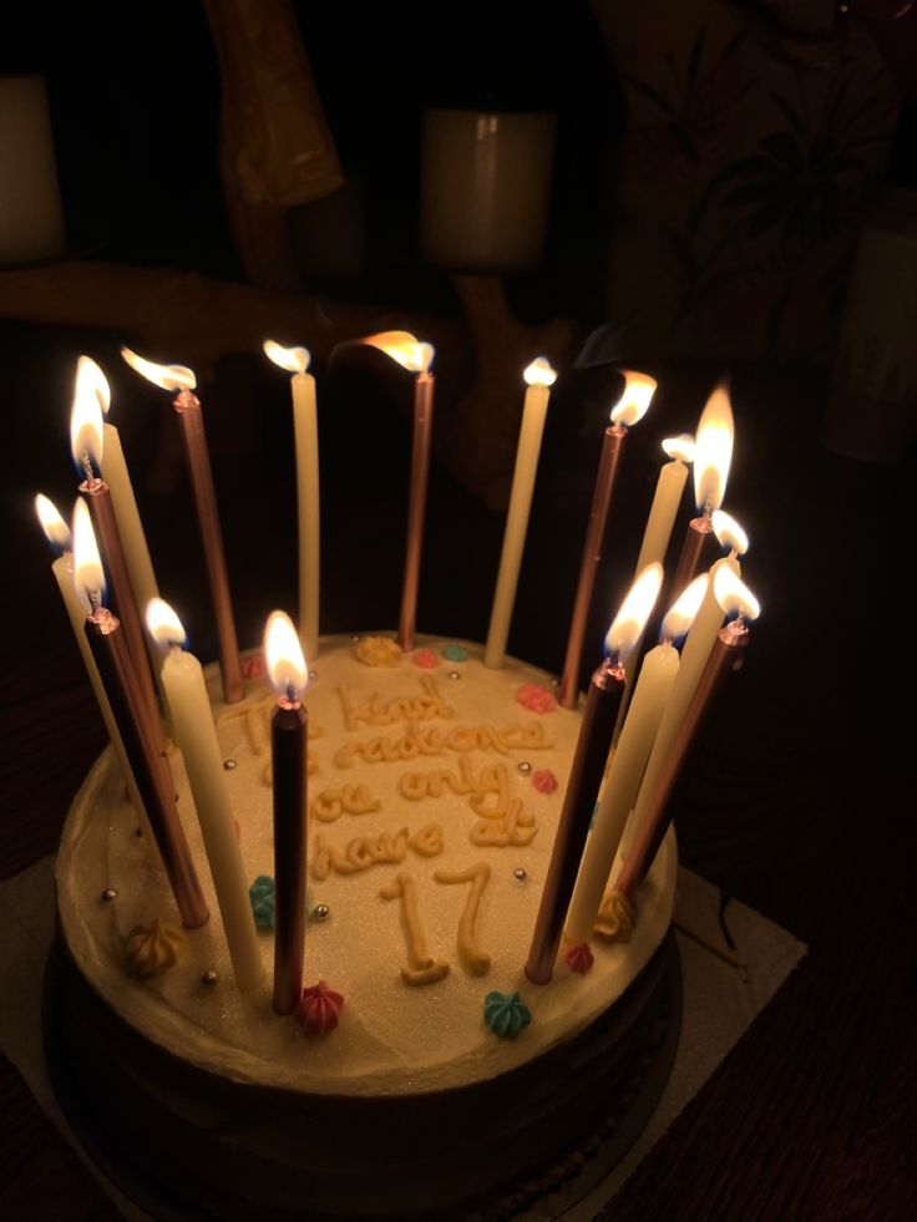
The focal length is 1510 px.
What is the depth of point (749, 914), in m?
0.592
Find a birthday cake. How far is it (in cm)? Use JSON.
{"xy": [376, 962], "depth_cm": 48.3}
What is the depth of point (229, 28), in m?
0.682
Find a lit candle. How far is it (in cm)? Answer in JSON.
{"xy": [133, 721], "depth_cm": 43.5}
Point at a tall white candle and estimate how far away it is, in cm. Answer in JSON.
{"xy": [209, 789], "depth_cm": 43.7}
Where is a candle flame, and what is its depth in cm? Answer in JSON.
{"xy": [713, 450], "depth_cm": 49.8}
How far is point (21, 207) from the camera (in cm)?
69.7
